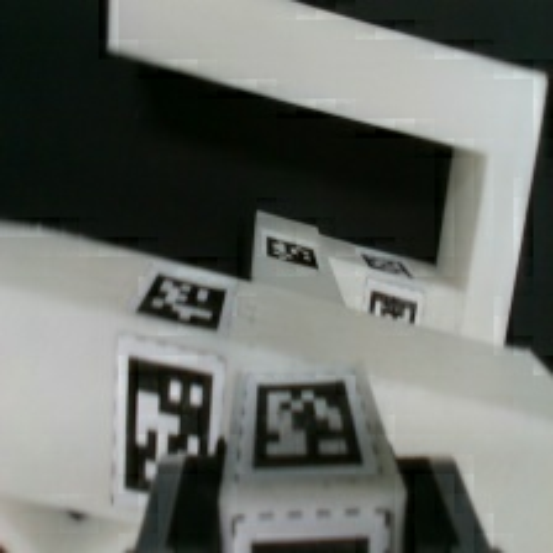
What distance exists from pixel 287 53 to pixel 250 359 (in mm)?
78

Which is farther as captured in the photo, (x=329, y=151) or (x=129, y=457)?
(x=329, y=151)

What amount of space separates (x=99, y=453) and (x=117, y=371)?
1.3cm

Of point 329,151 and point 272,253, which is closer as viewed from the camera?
point 272,253

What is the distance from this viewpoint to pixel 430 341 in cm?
11.5

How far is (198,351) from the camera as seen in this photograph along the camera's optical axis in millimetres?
97

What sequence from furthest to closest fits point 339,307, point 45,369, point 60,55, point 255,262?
point 60,55 → point 255,262 → point 339,307 → point 45,369

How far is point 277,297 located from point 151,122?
98 millimetres

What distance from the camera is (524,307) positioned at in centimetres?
20.1

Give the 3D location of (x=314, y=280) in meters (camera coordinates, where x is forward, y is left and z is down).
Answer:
(0.145, -0.013, 0.002)

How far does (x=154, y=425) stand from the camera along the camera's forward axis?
3.90 inches

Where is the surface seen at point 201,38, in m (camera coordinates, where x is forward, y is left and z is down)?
(0.145, 0.029, -0.049)

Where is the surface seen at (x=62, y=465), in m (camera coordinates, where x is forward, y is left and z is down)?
(0.100, 0.055, 0.028)

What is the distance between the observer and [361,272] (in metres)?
0.17

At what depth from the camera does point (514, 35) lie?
0.591 feet

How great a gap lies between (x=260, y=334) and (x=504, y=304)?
12.0cm

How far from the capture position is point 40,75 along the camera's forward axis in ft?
0.58

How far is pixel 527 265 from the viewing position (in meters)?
0.20

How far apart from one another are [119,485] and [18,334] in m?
0.03

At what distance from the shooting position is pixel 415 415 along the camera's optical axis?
0.319 ft

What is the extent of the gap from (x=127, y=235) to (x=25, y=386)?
9.6 cm

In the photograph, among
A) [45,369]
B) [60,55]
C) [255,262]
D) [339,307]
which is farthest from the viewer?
[60,55]

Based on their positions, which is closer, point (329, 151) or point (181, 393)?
point (181, 393)
